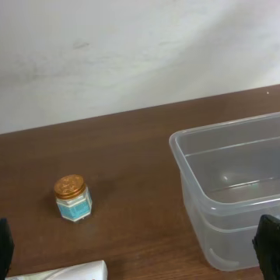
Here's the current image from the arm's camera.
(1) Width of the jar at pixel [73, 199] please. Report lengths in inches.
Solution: about 1.6 inches
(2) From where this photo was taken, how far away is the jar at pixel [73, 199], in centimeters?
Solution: about 31.4 centimeters
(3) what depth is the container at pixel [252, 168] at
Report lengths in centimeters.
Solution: about 33.7 centimeters
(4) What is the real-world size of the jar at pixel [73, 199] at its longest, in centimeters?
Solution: about 5.8 centimeters
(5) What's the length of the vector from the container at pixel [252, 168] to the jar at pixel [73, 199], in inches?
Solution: about 9.4 inches
